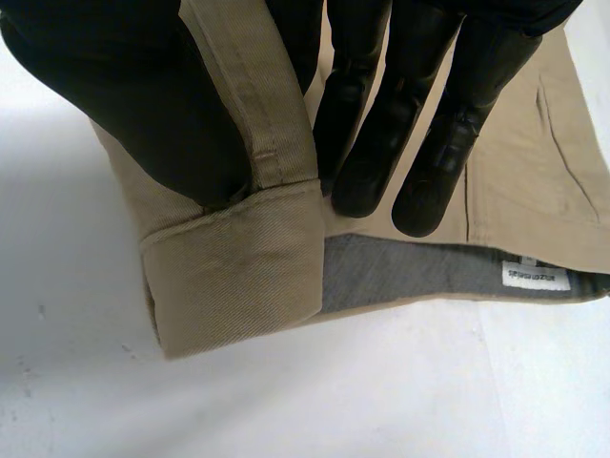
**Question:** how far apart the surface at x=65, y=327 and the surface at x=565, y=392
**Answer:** 32.1 cm

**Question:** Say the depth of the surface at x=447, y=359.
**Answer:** 21.9 cm

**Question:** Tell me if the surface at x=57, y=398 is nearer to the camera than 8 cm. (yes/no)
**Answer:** no

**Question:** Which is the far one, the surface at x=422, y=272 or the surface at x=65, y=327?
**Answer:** the surface at x=422, y=272

